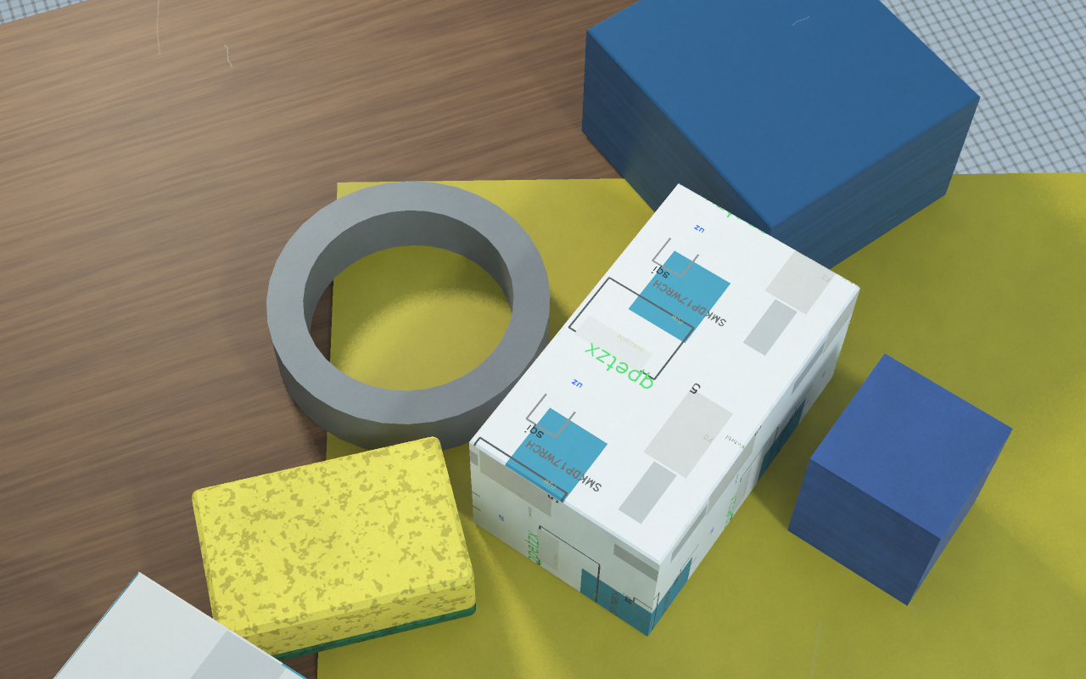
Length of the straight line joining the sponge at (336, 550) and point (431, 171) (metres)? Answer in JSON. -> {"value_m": 0.180}
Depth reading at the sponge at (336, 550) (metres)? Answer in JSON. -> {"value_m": 0.594}
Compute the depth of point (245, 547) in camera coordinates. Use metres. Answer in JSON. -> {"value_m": 0.594}
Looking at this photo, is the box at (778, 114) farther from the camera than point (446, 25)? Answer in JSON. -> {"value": false}
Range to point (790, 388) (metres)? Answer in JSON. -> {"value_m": 0.594}
